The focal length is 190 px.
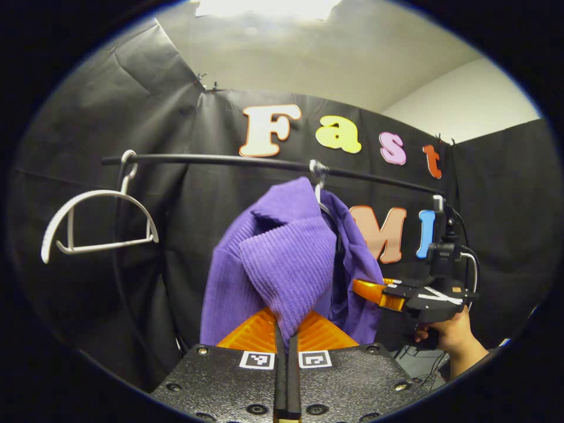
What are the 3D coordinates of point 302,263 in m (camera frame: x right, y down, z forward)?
(0.014, 0.041, 0.124)

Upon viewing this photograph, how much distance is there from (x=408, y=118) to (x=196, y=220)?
2.112m

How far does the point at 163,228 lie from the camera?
0.571 m

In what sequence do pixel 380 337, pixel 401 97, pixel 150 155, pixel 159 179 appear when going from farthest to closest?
pixel 401 97 > pixel 380 337 > pixel 159 179 > pixel 150 155

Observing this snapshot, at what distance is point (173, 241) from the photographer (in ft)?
1.912

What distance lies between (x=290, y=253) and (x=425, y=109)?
206.7 centimetres

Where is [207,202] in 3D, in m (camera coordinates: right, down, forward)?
(-0.272, -0.038, 0.643)

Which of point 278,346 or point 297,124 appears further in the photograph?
point 297,124

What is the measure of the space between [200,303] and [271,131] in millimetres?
827

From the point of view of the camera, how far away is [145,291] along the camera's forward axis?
44.7cm

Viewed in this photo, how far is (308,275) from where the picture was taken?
0.396 feet

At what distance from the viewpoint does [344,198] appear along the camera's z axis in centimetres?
69.7

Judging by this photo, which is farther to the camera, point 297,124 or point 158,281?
point 297,124

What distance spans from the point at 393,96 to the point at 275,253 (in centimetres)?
236.5

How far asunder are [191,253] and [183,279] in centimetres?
12.3

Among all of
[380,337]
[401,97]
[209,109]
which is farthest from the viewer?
[401,97]

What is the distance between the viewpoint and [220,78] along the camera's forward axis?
1506 millimetres

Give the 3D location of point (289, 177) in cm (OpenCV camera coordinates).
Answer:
(2.8, -14.6, 70.2)

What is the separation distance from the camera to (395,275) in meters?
0.692

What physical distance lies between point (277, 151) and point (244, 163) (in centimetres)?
45.9

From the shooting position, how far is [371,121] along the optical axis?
2.692 feet

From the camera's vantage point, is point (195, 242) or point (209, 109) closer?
point (195, 242)

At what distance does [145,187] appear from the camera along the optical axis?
450mm
